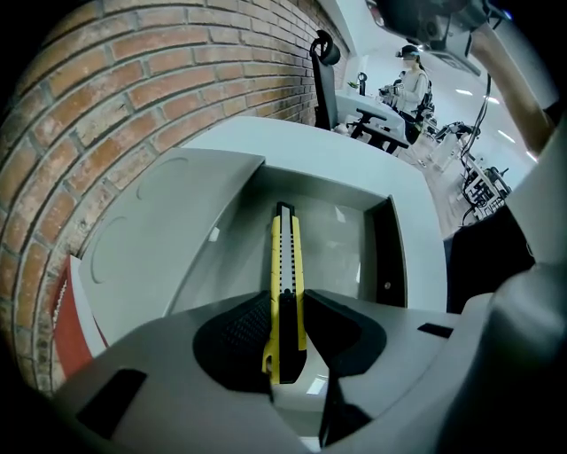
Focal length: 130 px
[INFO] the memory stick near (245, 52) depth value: not in this picture
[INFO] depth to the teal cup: teal cup not found
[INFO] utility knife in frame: true
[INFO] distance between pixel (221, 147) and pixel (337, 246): 0.290 m
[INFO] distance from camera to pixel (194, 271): 0.087 m
